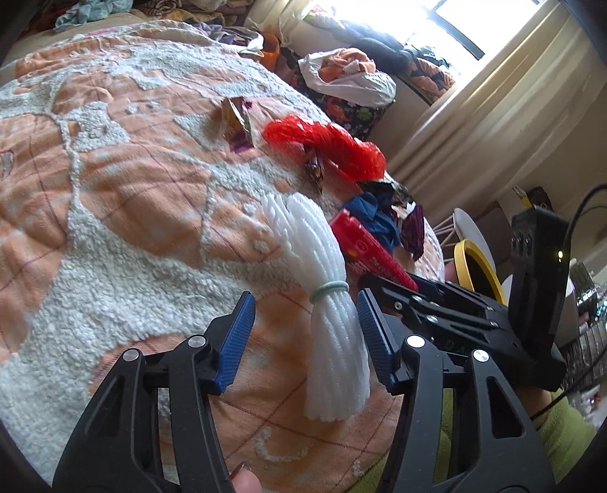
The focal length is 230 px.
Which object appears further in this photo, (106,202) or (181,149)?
(181,149)

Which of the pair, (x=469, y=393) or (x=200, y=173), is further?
(x=200, y=173)

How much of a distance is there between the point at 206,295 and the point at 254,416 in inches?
2.75

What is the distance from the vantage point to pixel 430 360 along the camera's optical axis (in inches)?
2.44

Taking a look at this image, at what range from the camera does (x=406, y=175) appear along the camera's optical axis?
1.245 m

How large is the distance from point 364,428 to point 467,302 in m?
0.128

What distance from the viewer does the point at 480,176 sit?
0.997 metres

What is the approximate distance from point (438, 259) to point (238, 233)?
1.001 feet

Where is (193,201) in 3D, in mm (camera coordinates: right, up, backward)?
(-67, 25, -132)

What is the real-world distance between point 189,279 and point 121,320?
45 millimetres

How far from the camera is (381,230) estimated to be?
0.202m

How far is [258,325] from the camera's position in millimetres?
124

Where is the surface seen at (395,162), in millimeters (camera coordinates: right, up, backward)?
(528, 450, -1209)

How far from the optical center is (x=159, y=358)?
69 millimetres

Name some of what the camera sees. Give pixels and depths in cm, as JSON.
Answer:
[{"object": "orange-and-white bedspread", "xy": [125, 198], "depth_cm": 10.8}, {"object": "yellow-rimmed bin", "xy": [476, 269], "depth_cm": 42.5}]

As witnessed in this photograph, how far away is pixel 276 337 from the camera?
0.125 meters

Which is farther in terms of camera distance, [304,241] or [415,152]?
[415,152]

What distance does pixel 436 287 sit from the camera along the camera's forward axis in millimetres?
176
